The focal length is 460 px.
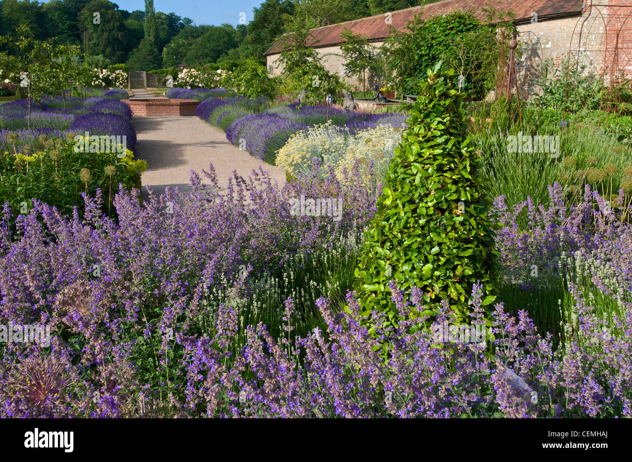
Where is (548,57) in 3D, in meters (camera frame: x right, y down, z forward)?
(7.57, -5.65, 14.83)

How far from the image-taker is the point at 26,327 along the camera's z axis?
105 inches

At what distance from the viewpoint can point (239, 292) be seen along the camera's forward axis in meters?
3.12

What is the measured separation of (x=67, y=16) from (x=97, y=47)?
935 cm

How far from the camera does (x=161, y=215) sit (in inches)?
171

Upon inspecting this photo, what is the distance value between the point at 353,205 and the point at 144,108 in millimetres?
18887

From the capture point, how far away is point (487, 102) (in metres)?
9.70

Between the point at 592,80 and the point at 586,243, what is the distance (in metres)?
12.0

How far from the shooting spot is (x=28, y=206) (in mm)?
5109

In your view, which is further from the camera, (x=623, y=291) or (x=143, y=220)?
(x=143, y=220)

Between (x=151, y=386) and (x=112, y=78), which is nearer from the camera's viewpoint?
(x=151, y=386)

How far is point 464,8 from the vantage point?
19.1 metres

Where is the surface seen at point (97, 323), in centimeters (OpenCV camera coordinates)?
(-136, 57, 283)

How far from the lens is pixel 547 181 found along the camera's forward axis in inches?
205

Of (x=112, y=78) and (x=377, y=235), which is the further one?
(x=112, y=78)

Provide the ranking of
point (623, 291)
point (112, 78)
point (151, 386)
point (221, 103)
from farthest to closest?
1. point (112, 78)
2. point (221, 103)
3. point (623, 291)
4. point (151, 386)

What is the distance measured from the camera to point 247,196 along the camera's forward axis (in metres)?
7.43

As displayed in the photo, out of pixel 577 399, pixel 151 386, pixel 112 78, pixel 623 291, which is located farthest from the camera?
pixel 112 78

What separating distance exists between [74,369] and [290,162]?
21.4 feet

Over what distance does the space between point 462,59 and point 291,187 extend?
1147 centimetres

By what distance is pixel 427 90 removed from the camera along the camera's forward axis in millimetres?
2562

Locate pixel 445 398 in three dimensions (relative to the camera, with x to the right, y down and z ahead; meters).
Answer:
(0.55, 0.70, 1.92)
